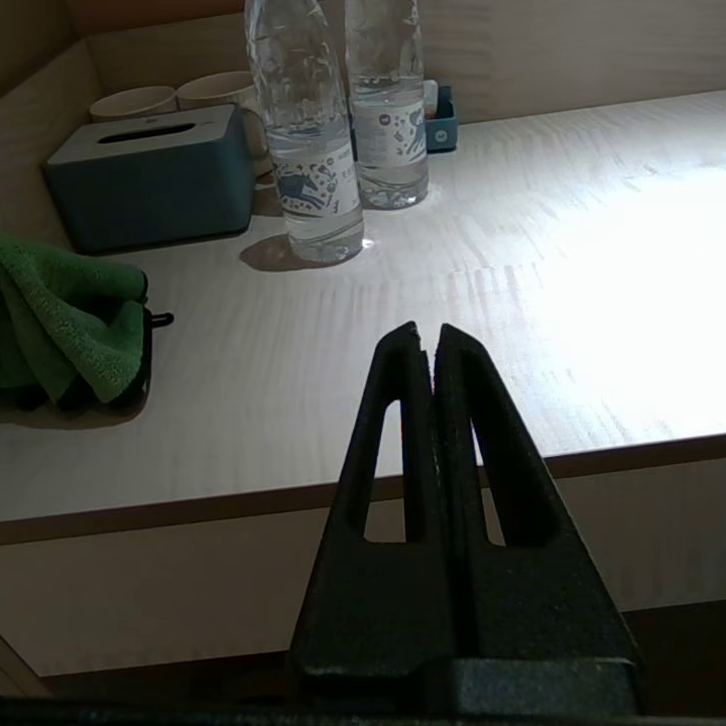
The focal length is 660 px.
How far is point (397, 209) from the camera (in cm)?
61.4
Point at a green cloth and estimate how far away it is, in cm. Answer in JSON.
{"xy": [41, 304], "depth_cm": 39.3}
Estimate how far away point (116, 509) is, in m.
0.361
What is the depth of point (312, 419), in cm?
40.0
